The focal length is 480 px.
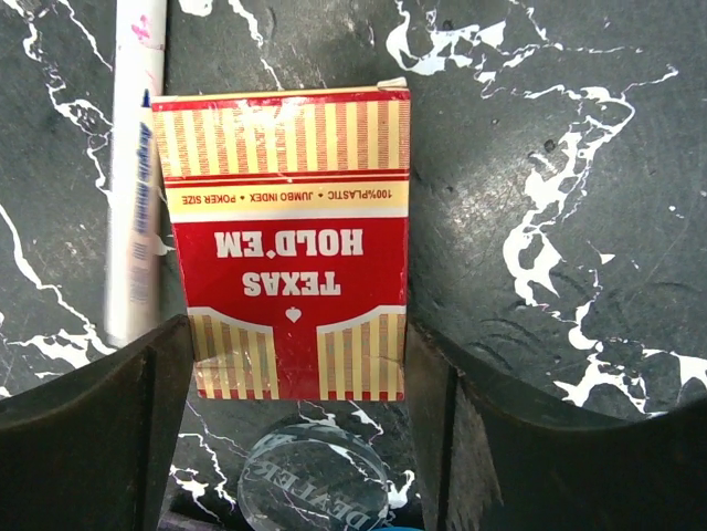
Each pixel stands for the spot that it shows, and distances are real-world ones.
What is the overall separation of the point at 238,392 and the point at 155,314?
0.04 m

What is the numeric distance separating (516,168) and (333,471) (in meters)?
0.12

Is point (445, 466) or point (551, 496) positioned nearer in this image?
point (551, 496)

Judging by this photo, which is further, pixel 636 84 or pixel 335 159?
pixel 636 84

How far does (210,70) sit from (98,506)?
0.366ft

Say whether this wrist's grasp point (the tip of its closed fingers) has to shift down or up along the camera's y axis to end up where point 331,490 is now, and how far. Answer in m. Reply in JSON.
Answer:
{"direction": "down", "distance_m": 0.067}

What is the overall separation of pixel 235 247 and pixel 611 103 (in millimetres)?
110

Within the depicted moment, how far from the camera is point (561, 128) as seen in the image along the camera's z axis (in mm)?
139

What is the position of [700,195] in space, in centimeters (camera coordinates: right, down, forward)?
(10.1, -2.0, 14.6)

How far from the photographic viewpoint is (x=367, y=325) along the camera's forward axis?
5.26 inches

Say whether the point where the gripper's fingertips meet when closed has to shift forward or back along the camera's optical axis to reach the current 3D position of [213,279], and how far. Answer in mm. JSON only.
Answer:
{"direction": "back", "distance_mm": 19}

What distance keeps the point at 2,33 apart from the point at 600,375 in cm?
21.5

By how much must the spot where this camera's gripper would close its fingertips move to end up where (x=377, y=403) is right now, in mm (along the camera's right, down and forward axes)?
(26, 30, 24)

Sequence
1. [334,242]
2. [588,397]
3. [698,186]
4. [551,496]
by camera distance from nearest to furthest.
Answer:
[551,496]
[334,242]
[698,186]
[588,397]

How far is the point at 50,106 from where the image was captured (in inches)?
5.41

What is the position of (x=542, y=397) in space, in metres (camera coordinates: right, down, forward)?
(0.033, 0.023, 0.086)

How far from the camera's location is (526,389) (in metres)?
0.09

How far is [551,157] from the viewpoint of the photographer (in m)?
0.14

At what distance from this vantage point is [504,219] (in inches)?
5.84

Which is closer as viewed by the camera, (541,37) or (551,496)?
(551,496)

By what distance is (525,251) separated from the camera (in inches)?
5.98

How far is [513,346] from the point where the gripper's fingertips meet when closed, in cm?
7.3

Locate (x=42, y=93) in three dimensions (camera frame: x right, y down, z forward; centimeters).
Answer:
(-9.3, -5.1, 13.6)

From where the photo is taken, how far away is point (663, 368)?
0.544ft

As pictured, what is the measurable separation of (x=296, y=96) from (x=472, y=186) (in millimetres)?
62

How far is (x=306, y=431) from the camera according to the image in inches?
6.90

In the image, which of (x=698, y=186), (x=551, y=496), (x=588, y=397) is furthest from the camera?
(x=588, y=397)
